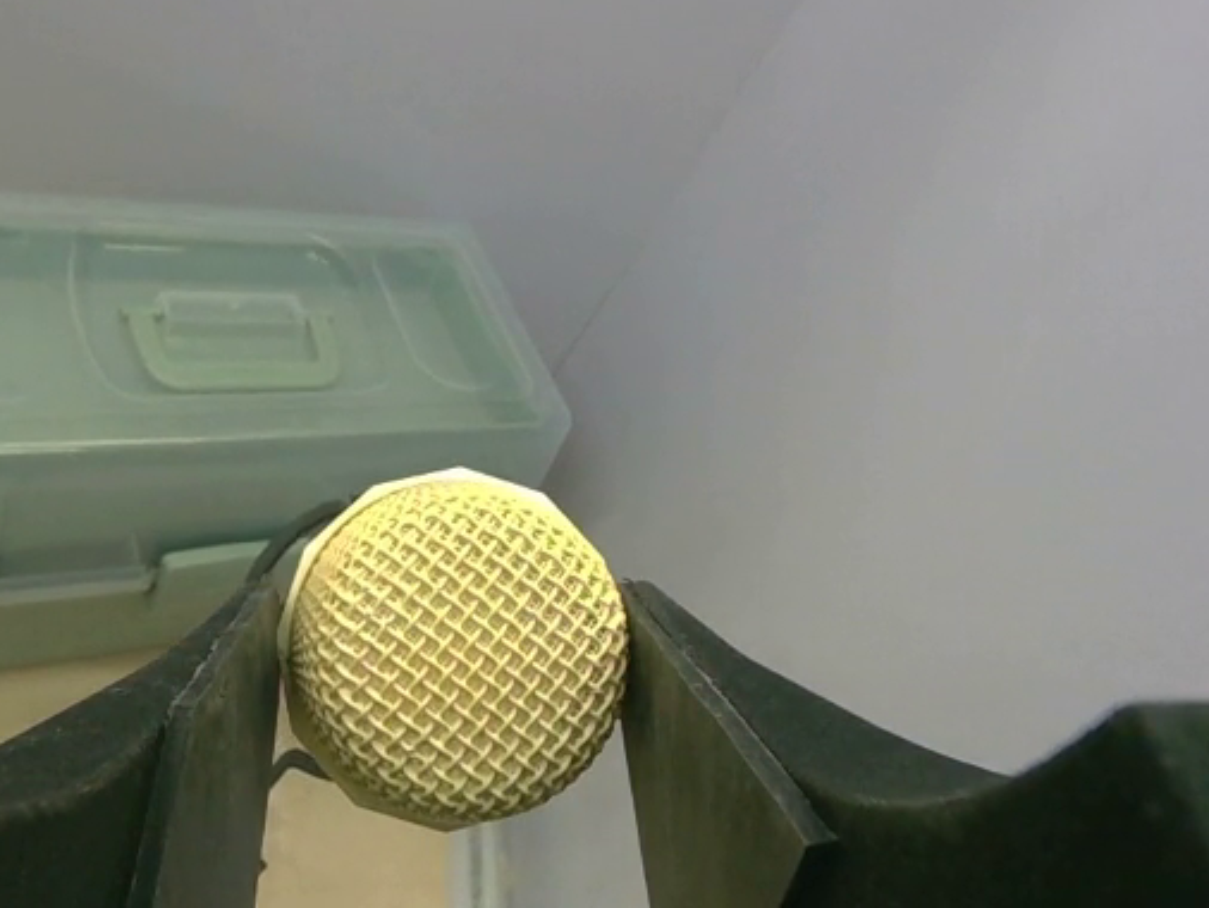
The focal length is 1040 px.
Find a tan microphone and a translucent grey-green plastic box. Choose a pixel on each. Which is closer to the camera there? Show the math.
Tan microphone: pixel (452, 620), depth ≈ 12.2 cm
Translucent grey-green plastic box: pixel (108, 381), depth ≈ 51.7 cm
Depths: 12.2 < 51.7
Closer: tan microphone
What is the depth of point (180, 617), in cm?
61.1
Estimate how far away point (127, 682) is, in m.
0.096
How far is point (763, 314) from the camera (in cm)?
58.9
